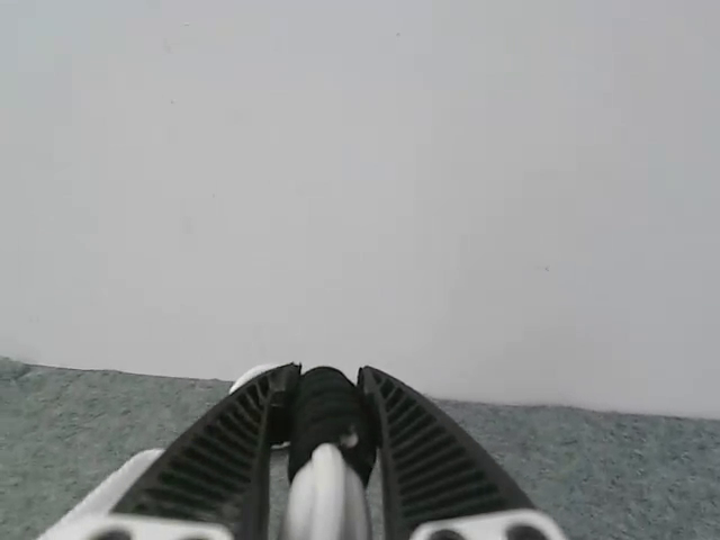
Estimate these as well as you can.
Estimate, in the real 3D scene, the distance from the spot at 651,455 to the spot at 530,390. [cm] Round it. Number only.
9
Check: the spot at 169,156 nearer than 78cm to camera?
yes
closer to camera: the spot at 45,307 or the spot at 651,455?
spot at 651,455
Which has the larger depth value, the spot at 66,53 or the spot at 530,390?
spot at 530,390
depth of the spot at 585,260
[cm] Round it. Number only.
34
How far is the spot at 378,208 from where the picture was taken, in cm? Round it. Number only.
34
